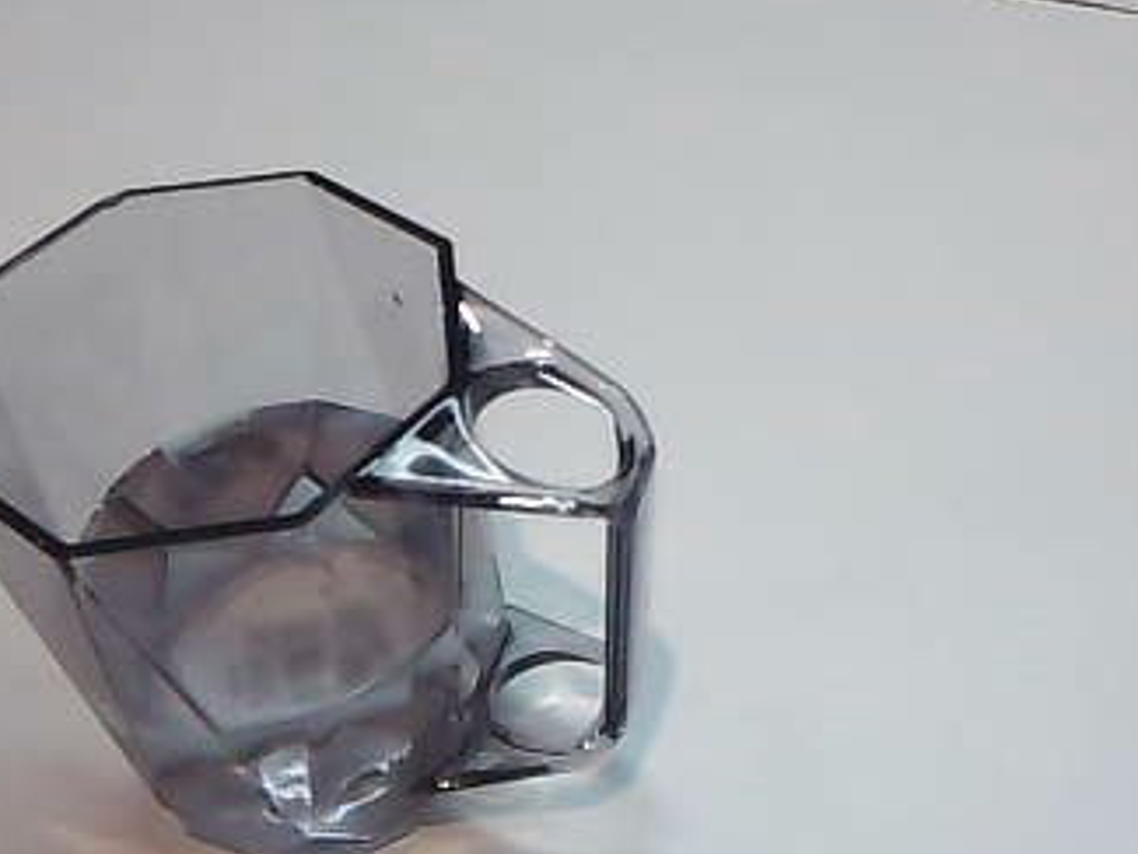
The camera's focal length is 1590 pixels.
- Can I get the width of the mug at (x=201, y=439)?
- I'd estimate 9 cm.
